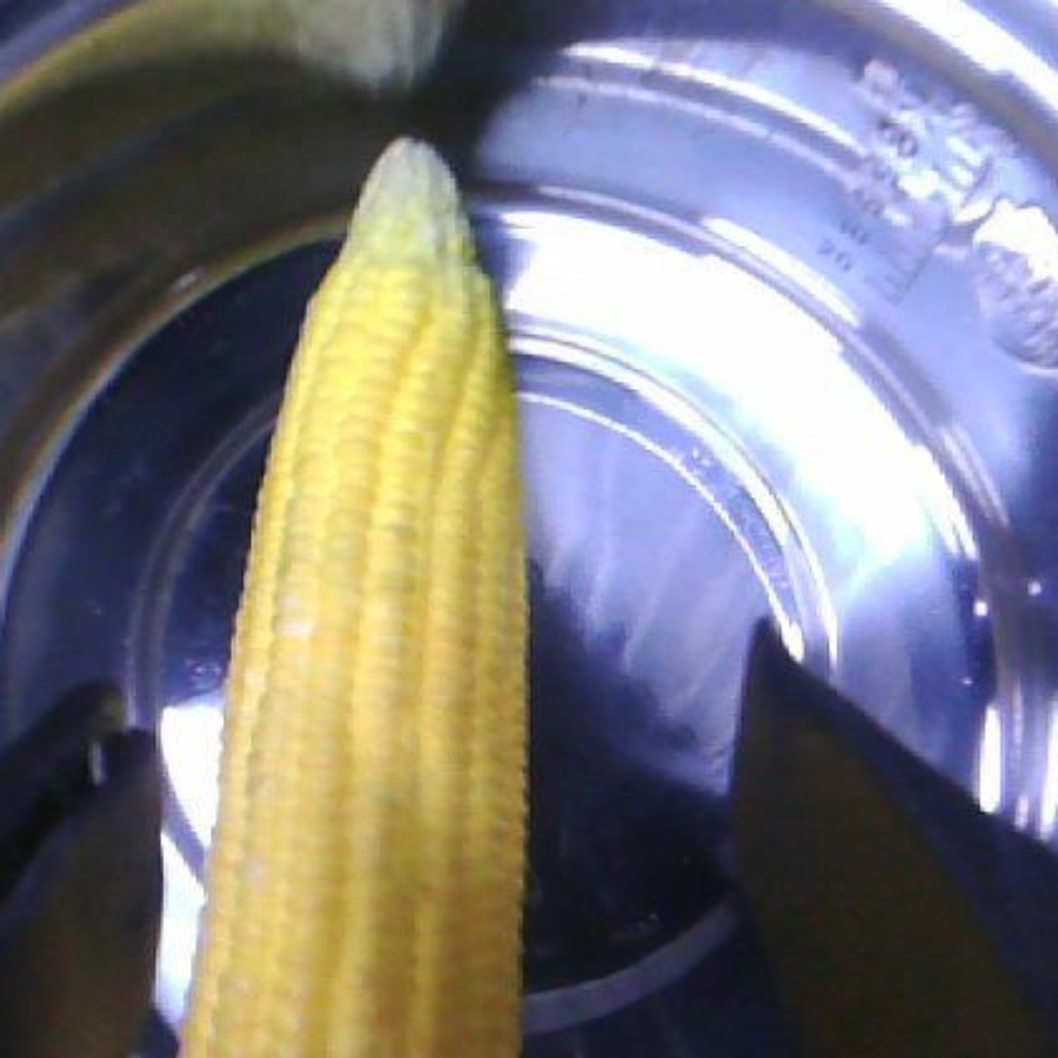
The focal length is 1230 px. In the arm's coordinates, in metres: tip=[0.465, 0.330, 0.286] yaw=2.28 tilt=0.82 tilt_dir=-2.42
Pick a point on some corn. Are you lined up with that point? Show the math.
Corn: pixel (370, 707)
Going straight down, the gripper lands at: (451, 831)
Offset right in the picture ≈ -0.010 m
Offset up in the picture ≈ 0.015 m
Picture right, in the arm's axes = (cos(yaw), sin(yaw)) = (cos(2.28), sin(2.28)) = (-0.651, 0.759)
Picture up, in the arm's axes = (-sin(yaw), cos(yaw)) = (-0.759, -0.651)
Move = offset right × picture right + offset up × picture up = -0.010 × (-0.651, 0.759) + 0.015 × (-0.759, -0.651) = (-0.005, -0.017) m
New position = tip + move = (0.465, 0.330) + (-0.005, -0.017) = (0.460, 0.313) m
Length of the move = √((-0.005)² + (-0.017)²) = 0.018 m
Lined up (within 0.02 m)? 0.018 < 0.02, so yes
